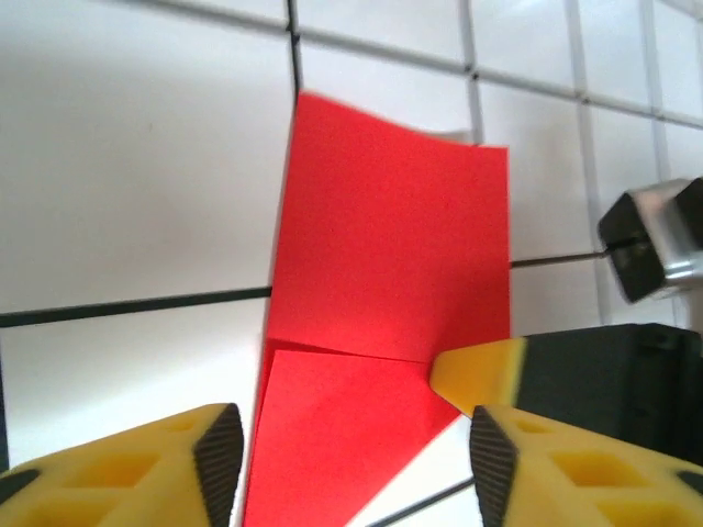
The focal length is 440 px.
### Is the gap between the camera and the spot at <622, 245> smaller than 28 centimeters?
Yes

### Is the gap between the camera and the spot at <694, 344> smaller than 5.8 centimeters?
No

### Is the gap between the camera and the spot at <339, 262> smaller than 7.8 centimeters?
No

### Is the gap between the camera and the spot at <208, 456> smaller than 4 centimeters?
No

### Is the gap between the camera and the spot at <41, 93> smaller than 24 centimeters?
Yes

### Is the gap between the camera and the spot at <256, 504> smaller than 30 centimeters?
Yes

